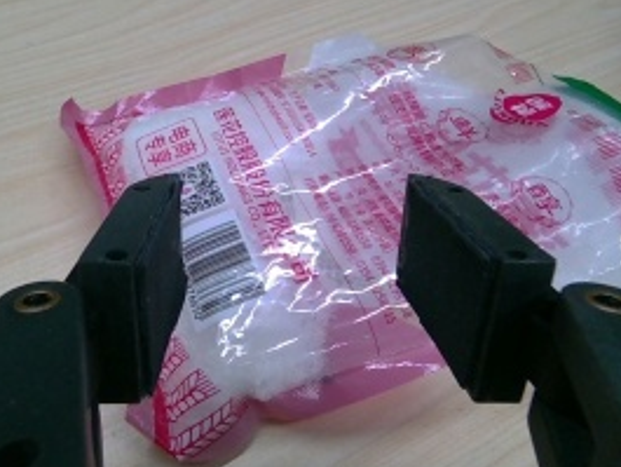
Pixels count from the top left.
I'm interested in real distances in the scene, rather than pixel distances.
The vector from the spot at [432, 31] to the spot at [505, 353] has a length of twenty-five centimetres.
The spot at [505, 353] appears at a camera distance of eight centimetres.
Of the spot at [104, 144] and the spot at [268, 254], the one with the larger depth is the spot at [104, 144].
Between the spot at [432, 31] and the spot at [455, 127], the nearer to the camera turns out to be the spot at [455, 127].
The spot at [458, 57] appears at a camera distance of twenty-one centimetres.
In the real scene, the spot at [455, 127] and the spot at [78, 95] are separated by seventeen centimetres, point to point.
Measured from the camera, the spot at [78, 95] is twenty-three centimetres away.
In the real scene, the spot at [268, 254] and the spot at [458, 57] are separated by twelve centimetres, point to point.
